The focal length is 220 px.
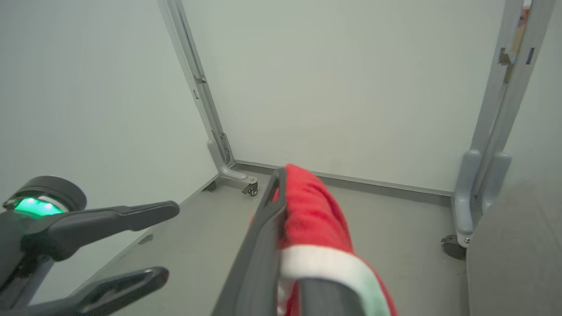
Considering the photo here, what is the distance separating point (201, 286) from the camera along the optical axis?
0.648 m

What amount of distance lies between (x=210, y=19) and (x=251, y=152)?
564 mm

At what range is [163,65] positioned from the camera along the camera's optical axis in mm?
745

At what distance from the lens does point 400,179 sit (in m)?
0.744

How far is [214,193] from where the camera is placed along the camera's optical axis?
1.042 metres

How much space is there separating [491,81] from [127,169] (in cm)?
105.6

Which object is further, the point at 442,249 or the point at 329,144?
the point at 329,144

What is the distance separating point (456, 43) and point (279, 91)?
1.713 ft

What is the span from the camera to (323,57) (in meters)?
0.664

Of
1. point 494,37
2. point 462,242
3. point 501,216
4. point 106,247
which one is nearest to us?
point 501,216

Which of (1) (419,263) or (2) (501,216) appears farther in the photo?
(1) (419,263)

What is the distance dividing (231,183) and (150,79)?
57.0 cm

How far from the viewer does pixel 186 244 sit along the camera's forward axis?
2.634 feet

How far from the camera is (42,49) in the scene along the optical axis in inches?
19.27

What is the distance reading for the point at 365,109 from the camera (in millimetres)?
683

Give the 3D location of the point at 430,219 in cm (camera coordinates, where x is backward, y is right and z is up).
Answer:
(-69.3, 48.7, -20.1)

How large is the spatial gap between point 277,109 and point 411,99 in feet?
1.479

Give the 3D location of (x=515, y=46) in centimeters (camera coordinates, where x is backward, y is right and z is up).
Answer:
(-45.2, 52.6, 24.9)

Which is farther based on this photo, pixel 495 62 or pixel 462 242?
pixel 462 242

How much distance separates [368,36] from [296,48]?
0.218 meters

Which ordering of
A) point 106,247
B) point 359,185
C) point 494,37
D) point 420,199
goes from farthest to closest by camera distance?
point 359,185, point 420,199, point 106,247, point 494,37

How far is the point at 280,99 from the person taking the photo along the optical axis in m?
0.812

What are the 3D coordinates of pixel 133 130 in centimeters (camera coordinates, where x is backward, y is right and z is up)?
(-69.5, -48.1, 8.9)
